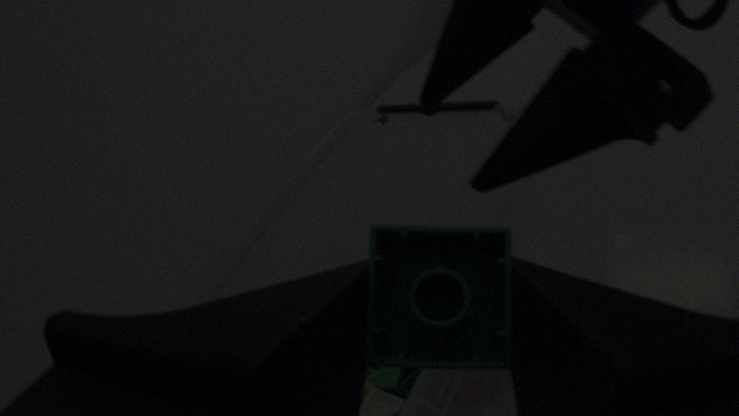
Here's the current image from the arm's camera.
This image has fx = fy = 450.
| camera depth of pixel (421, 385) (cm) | 19.1 |
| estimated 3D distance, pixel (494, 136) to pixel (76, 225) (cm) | 44.9 |
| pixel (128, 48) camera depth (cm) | 45.9 |
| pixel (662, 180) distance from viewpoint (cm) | 40.1 |
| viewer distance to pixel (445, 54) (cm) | 22.9 |
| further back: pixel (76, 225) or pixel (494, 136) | pixel (76, 225) |
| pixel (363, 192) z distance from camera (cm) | 41.8 |
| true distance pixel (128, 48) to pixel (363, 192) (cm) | 33.2 |
